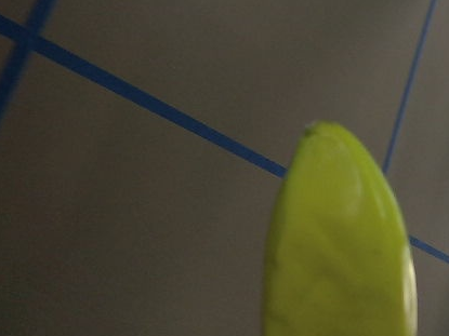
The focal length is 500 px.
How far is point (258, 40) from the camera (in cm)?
43.3
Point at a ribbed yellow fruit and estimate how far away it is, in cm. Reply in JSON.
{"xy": [339, 274], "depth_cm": 11.4}
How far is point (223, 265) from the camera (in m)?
0.427
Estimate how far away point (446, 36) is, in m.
0.664
